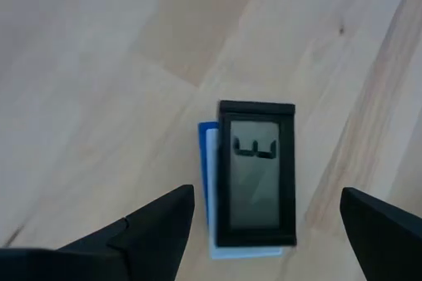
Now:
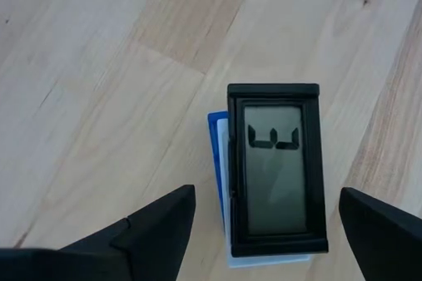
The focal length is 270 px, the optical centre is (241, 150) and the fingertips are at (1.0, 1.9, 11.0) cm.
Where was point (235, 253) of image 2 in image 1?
[219, 246]
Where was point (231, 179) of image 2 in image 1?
[218, 182]
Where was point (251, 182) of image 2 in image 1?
[234, 185]
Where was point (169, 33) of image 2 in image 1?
[166, 48]
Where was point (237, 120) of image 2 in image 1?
[225, 131]
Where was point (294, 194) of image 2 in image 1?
[270, 196]
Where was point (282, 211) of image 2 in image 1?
[260, 210]
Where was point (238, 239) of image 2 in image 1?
[222, 233]
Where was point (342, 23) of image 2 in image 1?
[320, 49]
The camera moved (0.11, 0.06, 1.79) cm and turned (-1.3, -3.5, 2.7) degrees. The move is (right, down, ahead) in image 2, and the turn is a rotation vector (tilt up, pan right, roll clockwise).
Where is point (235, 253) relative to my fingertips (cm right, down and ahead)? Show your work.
In image 1: (219, 246)
Lens distortion: small
With the camera's turn undone = (219, 246) rotated by (1.3, 3.5, -2.7) degrees = (240, 239)
Shift in y = 239 − 253 = -14 px
Pixels from centre = 239 − 150 = 89 px
Depth = (focal length × move down − pixels from centre × move ahead) ÷ shift = (270 × 0.06 − 89 × 1.79) ÷ (-14) = (16.2 − 159.31) ÷ (-14) = -143.11 ÷ (-14) = 10.2 cm
Right of the camera = (x − centre x) × depth ÷ focal length = (235 − 241) × 10.2 ÷ 270 = -0.2 cm
Down from the camera = (y − centre y) × depth ÷ focal length = (253 − 150) × 10.2 ÷ 270 = 3.9 cm
Offset = (right, down, depth) − fingertips = (-0.2, 3.9, 10.2) − (1.0, 1.9, 11.0) = (-1.2, 2.0, -0.8) cm
Would closing now pinch that exact spot? maybe
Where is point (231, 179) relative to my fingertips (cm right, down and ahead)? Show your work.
In image 1: (218, 182)
Lens distortion: small
With the camera's turn undone = (218, 182) rotated by (1.3, 3.5, -2.7) degrees = (236, 176)
Shift in x = 236 − 231 = 5 px, too small to triangulate
Depth ≈ 10.1 cm
Right of the camera = (x − centre x) × depth ÷ focal length = (231 − 241) × 10.1 ÷ 270 = -0.4 cm
Down from the camera = (y − centre y) × depth ÷ focal length = (179 − 150) × 10.1 ÷ 270 = 1.1 cm
Offset = (right, down, depth) − fingertips = (-0.4, 1.1, 10.1) − (1.0, 1.9, 11.0) = (-1.4, -0.8, -0.9) cm
Would closing now pinch that exact spot? maybe
